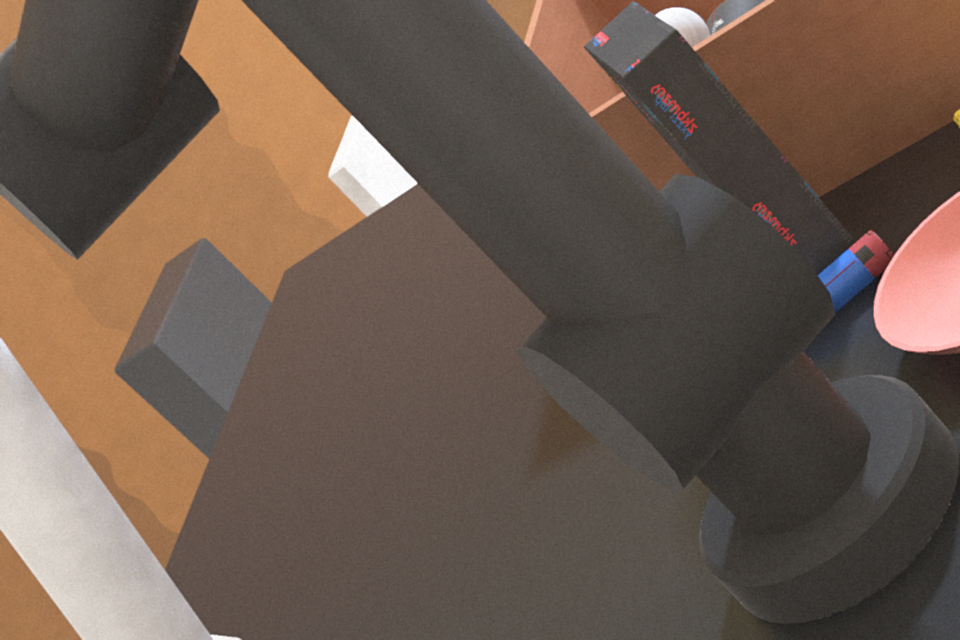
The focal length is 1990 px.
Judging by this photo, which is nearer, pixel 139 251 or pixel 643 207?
pixel 643 207

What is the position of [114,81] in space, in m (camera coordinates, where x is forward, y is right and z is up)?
(0.887, -0.163, 0.106)

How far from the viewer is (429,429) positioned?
4.304 ft

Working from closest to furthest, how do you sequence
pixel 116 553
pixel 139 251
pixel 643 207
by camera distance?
pixel 643 207
pixel 116 553
pixel 139 251

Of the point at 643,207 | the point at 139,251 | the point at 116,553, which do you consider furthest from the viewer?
the point at 139,251

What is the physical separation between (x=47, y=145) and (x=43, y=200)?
0.026m

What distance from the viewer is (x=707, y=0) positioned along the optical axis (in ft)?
4.692

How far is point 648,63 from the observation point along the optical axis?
102.0 centimetres

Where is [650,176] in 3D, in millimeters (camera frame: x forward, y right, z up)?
(1180, 101, 85)

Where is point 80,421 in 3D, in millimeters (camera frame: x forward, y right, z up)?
(3559, -714, -181)

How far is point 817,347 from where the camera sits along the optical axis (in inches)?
41.42

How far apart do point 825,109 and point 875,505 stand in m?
0.340

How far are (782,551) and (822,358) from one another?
0.186 m

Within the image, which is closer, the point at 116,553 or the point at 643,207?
the point at 643,207

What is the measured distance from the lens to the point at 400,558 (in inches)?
47.62

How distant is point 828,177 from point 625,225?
37.0cm

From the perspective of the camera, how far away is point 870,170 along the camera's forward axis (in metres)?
1.149

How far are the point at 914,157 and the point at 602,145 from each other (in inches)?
14.11

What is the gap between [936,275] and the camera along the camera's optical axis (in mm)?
1003

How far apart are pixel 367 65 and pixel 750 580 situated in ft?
0.953

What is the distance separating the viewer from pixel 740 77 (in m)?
1.129

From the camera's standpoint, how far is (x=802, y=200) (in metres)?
1.062

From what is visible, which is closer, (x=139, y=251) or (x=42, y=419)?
(x=42, y=419)
